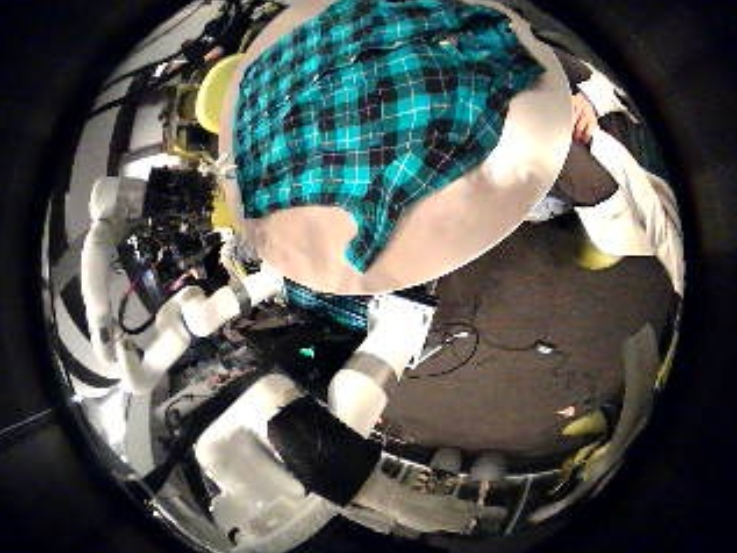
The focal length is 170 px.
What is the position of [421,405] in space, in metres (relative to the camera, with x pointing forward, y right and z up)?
(1.546, 0.569, -1.355)

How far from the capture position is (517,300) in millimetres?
795

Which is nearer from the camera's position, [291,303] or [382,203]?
[382,203]

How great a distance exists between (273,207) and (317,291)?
0.25 m

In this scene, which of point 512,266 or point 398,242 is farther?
point 512,266

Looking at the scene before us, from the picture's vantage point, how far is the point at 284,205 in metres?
0.32

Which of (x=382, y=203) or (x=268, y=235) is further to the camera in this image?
(x=268, y=235)

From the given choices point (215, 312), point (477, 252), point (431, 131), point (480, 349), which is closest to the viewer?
point (431, 131)

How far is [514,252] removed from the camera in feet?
2.39

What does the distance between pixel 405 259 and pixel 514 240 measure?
32.84 inches

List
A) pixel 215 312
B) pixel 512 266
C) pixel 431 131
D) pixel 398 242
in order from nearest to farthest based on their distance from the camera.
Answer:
pixel 431 131, pixel 398 242, pixel 215 312, pixel 512 266

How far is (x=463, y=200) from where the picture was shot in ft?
0.61

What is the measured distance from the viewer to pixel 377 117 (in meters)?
0.18

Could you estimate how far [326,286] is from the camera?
1.190 feet

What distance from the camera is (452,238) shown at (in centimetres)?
21.0

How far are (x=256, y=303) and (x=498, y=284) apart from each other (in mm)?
1123

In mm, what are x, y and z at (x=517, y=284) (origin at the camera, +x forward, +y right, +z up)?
(771, 803, -48)

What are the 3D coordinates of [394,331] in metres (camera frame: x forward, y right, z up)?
(0.333, 0.050, -0.107)

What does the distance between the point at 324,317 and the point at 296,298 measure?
12.4cm

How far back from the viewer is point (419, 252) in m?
0.24

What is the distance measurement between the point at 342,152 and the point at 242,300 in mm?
482

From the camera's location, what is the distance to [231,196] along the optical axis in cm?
45.1

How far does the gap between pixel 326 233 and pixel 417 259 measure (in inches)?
6.61
